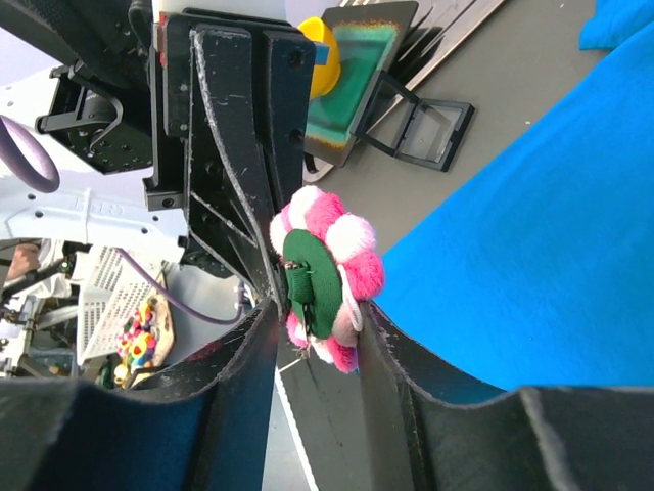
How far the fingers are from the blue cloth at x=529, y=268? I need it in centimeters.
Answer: 23.4 cm
